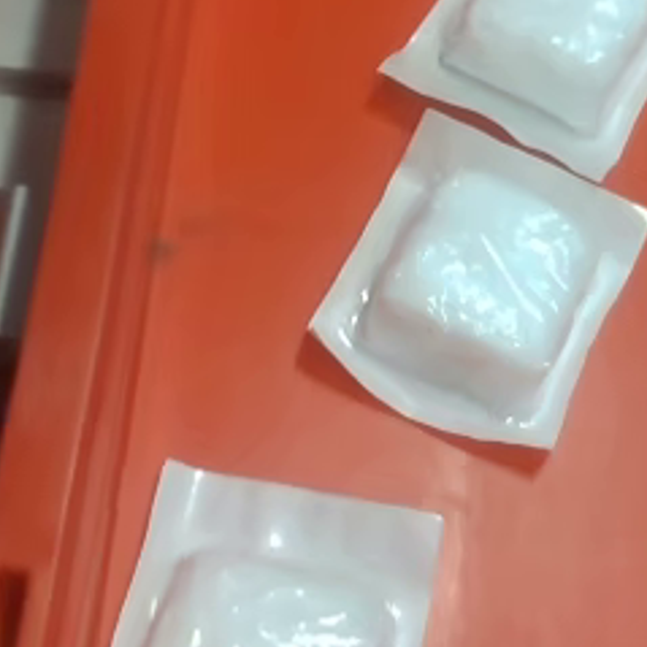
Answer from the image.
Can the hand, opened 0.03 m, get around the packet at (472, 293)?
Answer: no
